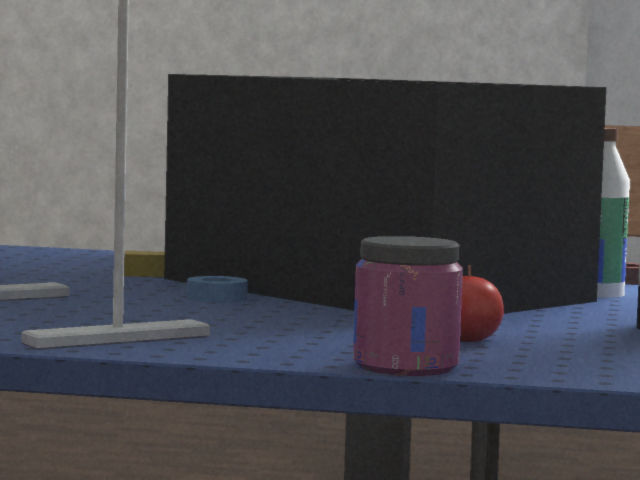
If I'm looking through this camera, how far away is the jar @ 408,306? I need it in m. 1.30
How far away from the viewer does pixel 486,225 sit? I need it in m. 1.63
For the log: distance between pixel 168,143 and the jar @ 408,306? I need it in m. 0.60
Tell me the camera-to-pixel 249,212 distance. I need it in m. 1.75
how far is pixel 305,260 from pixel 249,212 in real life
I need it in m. 0.09
